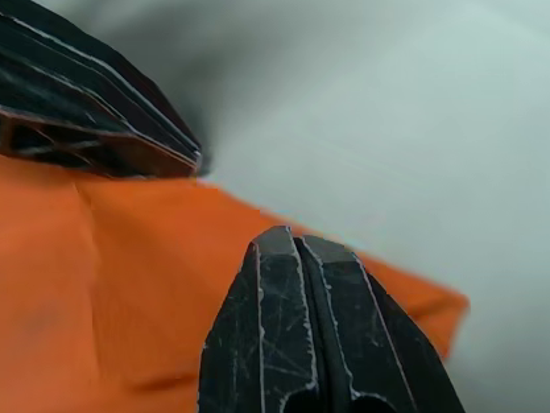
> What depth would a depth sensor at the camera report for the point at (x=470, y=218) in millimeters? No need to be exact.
About 116 mm.
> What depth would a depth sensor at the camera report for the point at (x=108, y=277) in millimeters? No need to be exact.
About 109 mm.
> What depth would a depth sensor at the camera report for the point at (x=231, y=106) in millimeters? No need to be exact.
About 138 mm.
